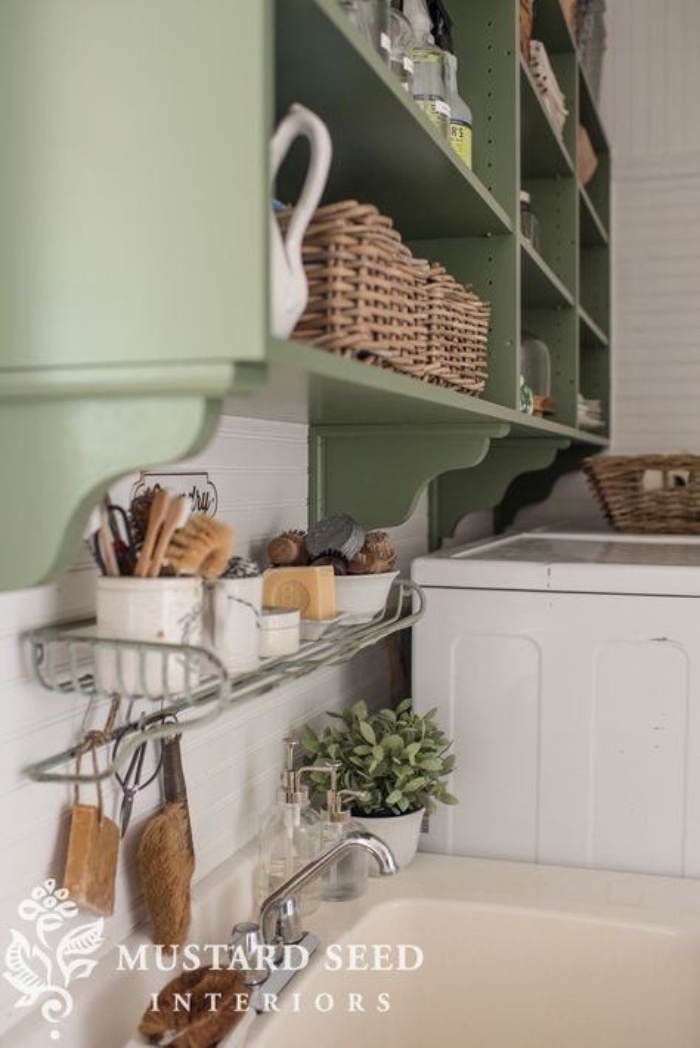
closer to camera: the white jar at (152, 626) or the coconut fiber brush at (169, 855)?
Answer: The closer one is the white jar.
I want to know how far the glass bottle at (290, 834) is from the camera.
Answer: Roughly 7 feet.
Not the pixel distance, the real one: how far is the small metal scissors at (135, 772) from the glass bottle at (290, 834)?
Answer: Just about 1 foot.
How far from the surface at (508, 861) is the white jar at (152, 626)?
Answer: About 3 feet, straight-line.
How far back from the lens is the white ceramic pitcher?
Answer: Somewhere near 5 feet.
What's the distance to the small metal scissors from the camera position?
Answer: That's 6 feet.
